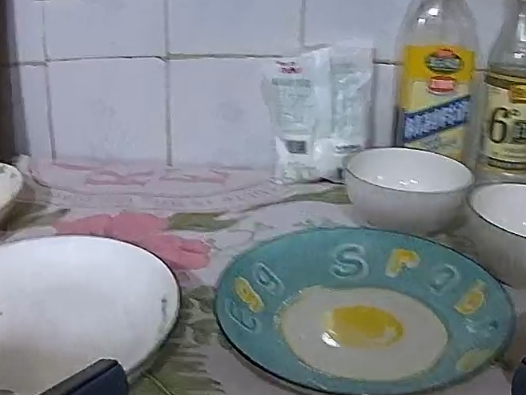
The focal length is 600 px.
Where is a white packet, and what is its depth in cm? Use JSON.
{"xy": [294, 84], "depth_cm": 61.3}
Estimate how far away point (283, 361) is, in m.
0.367
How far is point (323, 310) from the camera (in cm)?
42.5
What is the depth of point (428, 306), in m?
0.433
